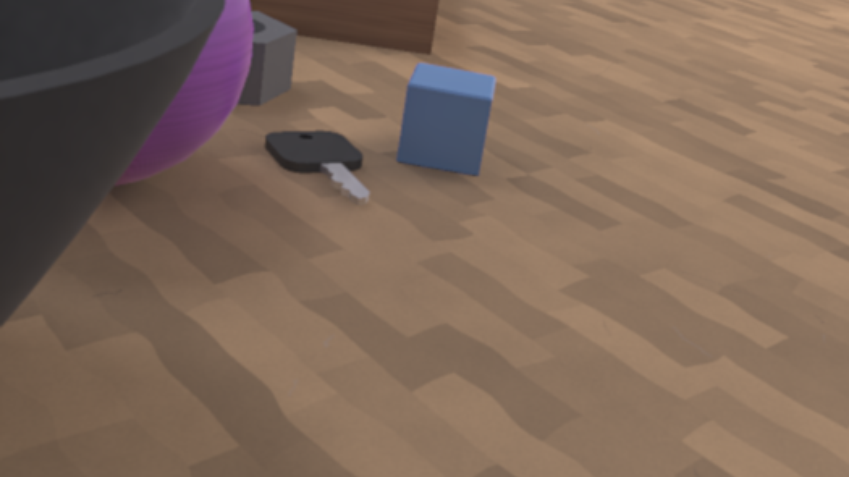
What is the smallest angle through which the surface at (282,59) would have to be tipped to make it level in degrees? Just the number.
90
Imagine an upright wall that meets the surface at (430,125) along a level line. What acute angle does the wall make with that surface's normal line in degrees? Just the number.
90
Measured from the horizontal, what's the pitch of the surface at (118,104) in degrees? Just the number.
68
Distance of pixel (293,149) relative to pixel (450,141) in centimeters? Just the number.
4.4
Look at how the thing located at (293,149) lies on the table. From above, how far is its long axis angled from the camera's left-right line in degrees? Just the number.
64
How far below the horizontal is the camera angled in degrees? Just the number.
25
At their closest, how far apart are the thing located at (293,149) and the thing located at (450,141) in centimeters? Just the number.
1.1
